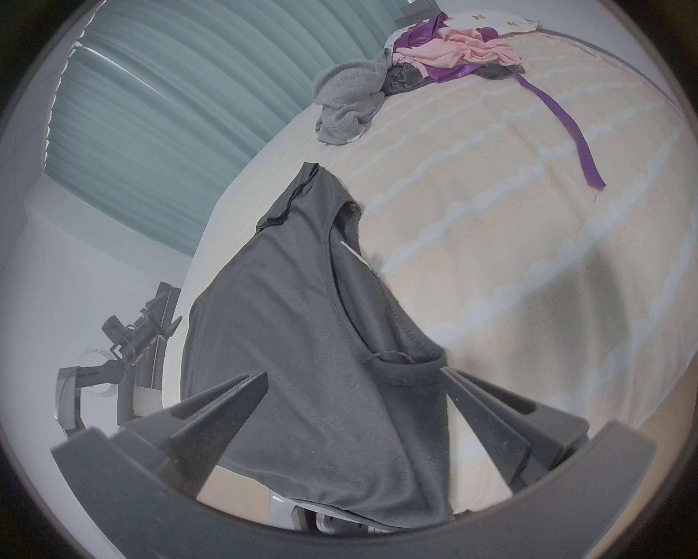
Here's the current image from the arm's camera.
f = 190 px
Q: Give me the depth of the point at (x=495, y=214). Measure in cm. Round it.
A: 12cm
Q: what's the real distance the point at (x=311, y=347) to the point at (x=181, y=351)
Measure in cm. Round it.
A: 61cm
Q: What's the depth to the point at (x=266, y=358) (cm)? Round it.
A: 20cm
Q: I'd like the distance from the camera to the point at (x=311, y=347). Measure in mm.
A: 173mm
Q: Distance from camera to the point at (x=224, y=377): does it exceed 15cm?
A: Yes
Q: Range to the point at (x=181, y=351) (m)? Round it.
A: 0.47m
